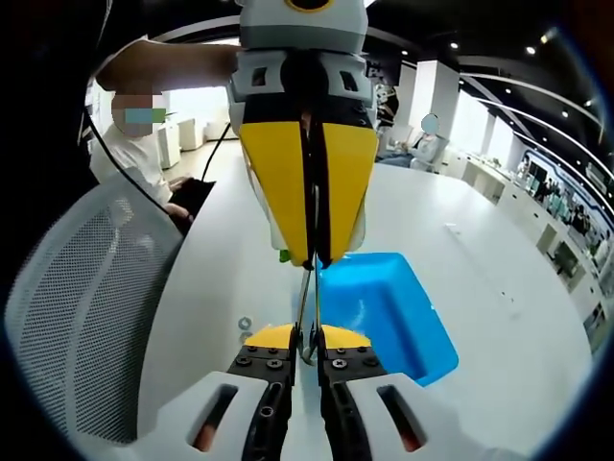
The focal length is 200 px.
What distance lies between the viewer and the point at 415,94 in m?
2.945

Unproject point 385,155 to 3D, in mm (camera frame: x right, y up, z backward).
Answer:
(857, 903, -2072)

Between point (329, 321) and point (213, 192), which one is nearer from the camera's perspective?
point (329, 321)

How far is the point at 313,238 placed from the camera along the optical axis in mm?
64

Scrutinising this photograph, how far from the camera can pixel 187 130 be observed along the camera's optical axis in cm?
291.5

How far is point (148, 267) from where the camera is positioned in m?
0.224

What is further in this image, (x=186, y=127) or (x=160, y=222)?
(x=186, y=127)

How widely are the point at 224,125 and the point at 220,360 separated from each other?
4509 mm

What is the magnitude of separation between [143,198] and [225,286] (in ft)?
0.617

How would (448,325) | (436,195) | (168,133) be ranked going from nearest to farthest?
(448,325) < (436,195) < (168,133)

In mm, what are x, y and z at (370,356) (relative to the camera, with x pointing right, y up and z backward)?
(26, -51, -71)

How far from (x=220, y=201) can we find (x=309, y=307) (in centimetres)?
31.2

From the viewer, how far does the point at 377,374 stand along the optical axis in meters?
0.061

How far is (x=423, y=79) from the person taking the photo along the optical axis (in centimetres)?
260.1

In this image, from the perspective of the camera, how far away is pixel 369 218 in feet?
1.358

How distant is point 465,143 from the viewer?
2999 mm

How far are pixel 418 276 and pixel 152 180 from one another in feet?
2.986
